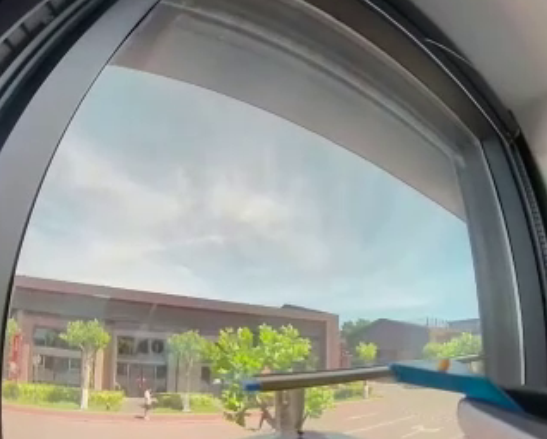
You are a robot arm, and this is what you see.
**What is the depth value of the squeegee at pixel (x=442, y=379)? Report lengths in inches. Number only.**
5.6

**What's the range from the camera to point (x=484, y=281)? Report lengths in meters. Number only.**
0.507

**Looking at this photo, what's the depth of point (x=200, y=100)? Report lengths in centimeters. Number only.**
39.5

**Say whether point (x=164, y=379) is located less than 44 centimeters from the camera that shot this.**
Yep

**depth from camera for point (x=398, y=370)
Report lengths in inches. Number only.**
6.5

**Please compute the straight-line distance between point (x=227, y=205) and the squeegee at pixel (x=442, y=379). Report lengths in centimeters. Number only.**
31.4

